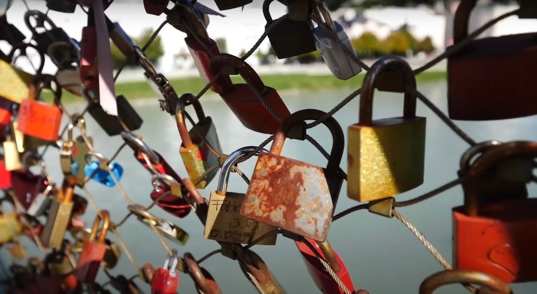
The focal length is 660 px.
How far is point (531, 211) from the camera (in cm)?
35.1
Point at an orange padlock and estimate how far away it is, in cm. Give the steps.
Location: (41, 110)
Edge pixels: (38, 137), (45, 74)
Apparent size = sqrt((45 - 38)^2 + (137 - 74)^2) = 63 px
Physical size ≈ 5.4 cm
Distance from the camera = focal length * physical size / apparent size = 660 * 5.4 / 63 = 56.6 cm
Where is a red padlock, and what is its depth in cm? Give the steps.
Location: (248, 97)
Edge pixels: (215, 55), (276, 130)
Apparent size = sqrt((276 - 215)^2 + (130 - 55)^2) = 97 px
Physical size ≈ 6.3 cm
Distance from the camera = focal length * physical size / apparent size = 660 * 6.3 / 97 = 42.9 cm
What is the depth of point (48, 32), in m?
0.58
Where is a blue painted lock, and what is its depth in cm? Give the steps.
Location: (104, 173)
Edge pixels: (84, 170), (122, 174)
Apparent size = sqrt((122 - 84)^2 + (174 - 170)^2) = 38 px
Physical size ≈ 3.4 cm
Distance from the camera = focal length * physical size / apparent size = 660 * 3.4 / 38 = 59.1 cm
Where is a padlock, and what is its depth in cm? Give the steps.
Location: (385, 142)
Edge pixels: (380, 198), (394, 56)
Apparent size = sqrt((394 - 380)^2 + (198 - 56)^2) = 143 px
Physical size ≈ 8.0 cm
Distance from the camera = focal length * physical size / apparent size = 660 * 8.0 / 143 = 36.9 cm
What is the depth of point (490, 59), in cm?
34.5
